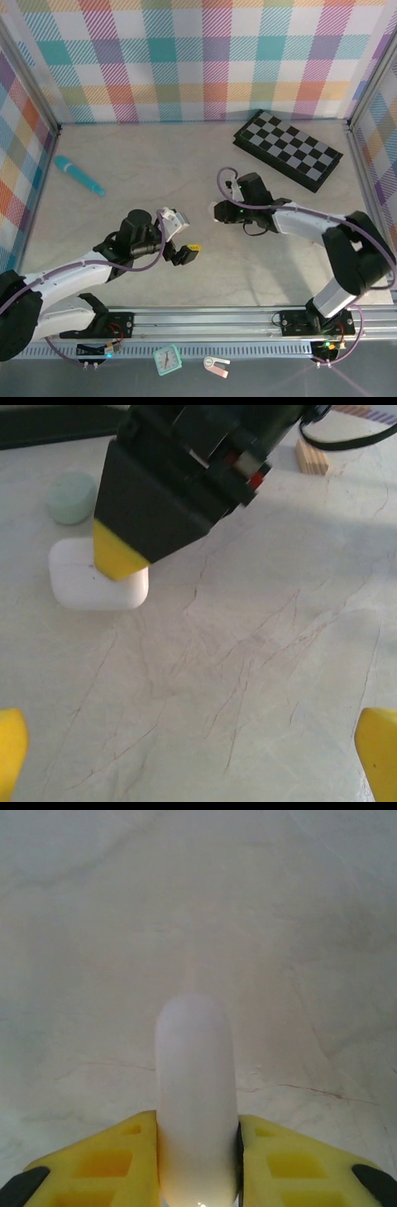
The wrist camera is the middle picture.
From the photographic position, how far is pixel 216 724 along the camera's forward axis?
20.6cm

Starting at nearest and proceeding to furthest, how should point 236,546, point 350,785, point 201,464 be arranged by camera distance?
point 201,464 → point 350,785 → point 236,546

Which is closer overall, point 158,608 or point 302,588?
point 158,608

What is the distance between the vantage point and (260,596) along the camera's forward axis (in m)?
0.273

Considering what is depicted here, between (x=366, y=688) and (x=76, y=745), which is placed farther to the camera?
(x=366, y=688)

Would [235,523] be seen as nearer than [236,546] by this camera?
No

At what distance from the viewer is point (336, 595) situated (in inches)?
11.01

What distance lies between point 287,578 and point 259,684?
0.107 m

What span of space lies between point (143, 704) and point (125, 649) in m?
0.043

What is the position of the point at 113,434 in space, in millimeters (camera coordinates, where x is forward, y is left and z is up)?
(426, 113, 225)

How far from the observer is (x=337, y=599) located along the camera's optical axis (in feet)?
0.907

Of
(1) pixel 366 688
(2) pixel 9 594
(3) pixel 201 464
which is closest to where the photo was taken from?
(3) pixel 201 464

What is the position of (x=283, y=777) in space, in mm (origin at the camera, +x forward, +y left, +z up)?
(190, -50, -102)

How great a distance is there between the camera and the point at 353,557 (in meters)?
0.310

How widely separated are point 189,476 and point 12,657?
0.578ft

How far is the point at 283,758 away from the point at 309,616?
0.373 ft

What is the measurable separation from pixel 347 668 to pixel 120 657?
0.537ft

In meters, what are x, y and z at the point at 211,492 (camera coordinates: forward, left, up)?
(0.148, -0.006, 0.050)

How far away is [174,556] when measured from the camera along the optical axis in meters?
0.296

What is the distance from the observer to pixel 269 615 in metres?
0.262

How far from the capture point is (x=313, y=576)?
29.1 cm

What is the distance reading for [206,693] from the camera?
0.218 m

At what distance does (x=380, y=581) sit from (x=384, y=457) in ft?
0.793
